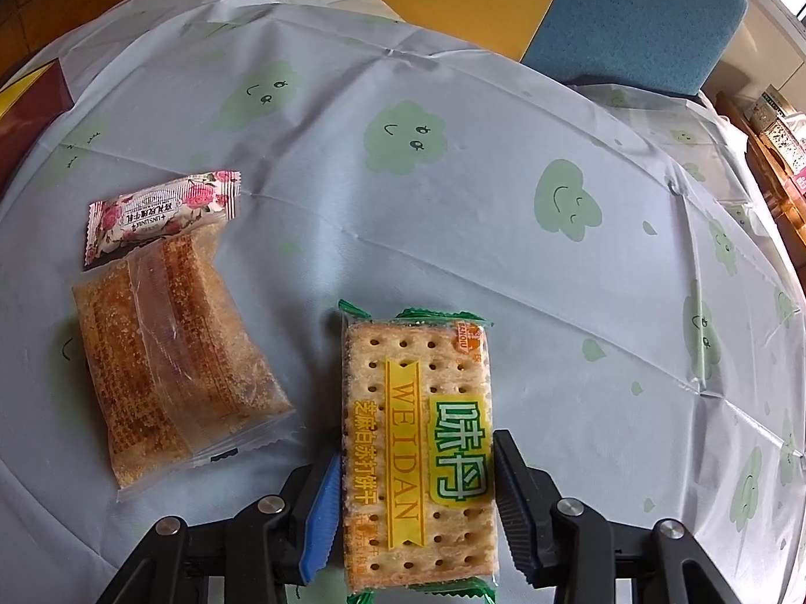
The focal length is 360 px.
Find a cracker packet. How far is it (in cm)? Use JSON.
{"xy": [419, 501], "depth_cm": 9.7}
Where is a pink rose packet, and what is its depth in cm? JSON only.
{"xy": [128, 220], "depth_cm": 10.9}
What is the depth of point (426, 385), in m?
0.110
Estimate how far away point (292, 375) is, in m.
0.120
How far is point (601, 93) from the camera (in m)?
0.528
